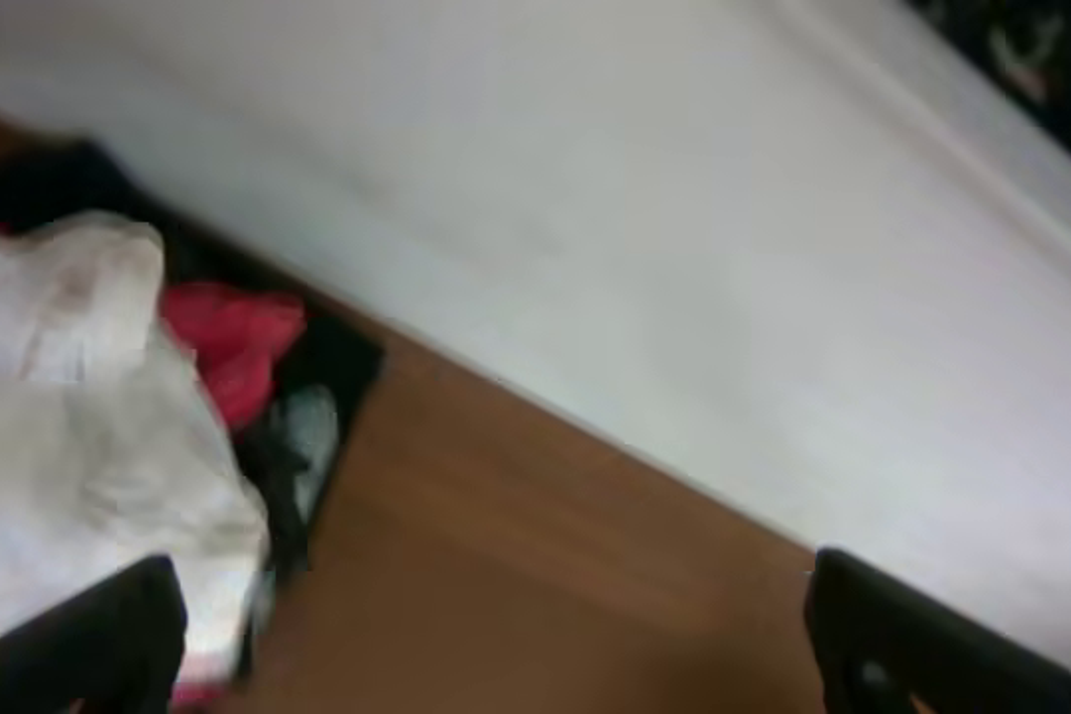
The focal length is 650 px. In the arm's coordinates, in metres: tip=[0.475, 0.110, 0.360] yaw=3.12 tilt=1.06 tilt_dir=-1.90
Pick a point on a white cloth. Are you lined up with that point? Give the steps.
White cloth: at (50, 473)
Spot straight below the gripper: (220, 679)
Error right in the image: about -0.091 m
Error up in the image: about 0.075 m
Image right, in the arm's axes = (cos(yaw), sin(yaw)) = (cos(3.12), sin(3.12)) = (-1.000, 0.022)
Image up, in the arm's axes = (-sin(yaw), cos(yaw)) = (-0.022, -1.000)
Move = error right * image right + error up * image up = -0.091 * (-1.000, 0.022) + 0.075 * (-0.022, -1.000) = (0.089, -0.077) m
Target = tip + move = (0.475, 0.110) + (0.089, -0.077) = (0.564, 0.033) m
Length of the move = sqrt(0.089^2 + (-0.077)^2) = 0.118 m
Lined up (within 0.02 m)? 0.118 >= 0.02, so no
